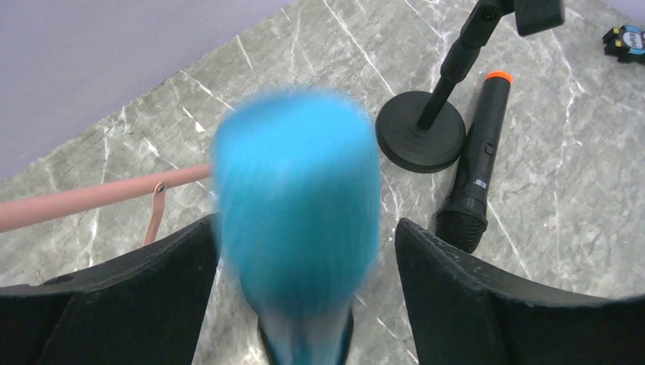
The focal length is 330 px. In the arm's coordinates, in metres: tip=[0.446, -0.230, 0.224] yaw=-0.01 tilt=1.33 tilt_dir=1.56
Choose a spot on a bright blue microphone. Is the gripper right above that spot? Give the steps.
Bright blue microphone: pixel (303, 275)
Where the gripper would land: (312, 287)
Error right in the picture ≈ -0.001 m
Error up in the picture ≈ -0.027 m (measured in the arm's xy plane; from this camera angle, the point appears above the landing spot)
Picture right, in the arm's axes = (cos(yaw), sin(yaw)) = (cos(-0.01), sin(-0.01)) = (1.000, -0.010)
Picture up, in the arm's axes = (-sin(yaw), cos(yaw)) = (0.010, 1.000)
Move = error right × picture right + error up × picture up = -0.001 × (1.000, -0.010) + (-0.027) × (0.010, 1.000) = (-0.001, -0.027) m
Goal = tip + move = (0.446, -0.230) + (-0.001, -0.027) = (0.445, -0.257) m
Distance to move = √((-0.001)² + (-0.027)²) = 0.027 m
Lined up (within 0.02 m)? 0.027 ≥ 0.02, so no
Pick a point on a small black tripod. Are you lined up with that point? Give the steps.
Small black tripod: pixel (420, 122)
Where the gripper would land: (312, 287)
Error right in the picture ≈ 0.121 m
Error up in the picture ≈ 0.183 m
Picture right, in the arm's axes = (cos(yaw), sin(yaw)) = (cos(-0.01), sin(-0.01)) = (1.000, -0.010)
Picture up, in the arm's axes = (-sin(yaw), cos(yaw)) = (0.010, 1.000)
Move = error right × picture right + error up × picture up = 0.121 × (1.000, -0.010) + 0.183 × (0.010, 1.000) = (0.123, 0.182) m
Goal = tip + move = (0.446, -0.230) + (0.123, 0.182) = (0.569, -0.048) m
Distance to move = √(0.123² + 0.182²) = 0.220 m
Lined up (within 0.02 m)? 0.220 ≥ 0.02, so no
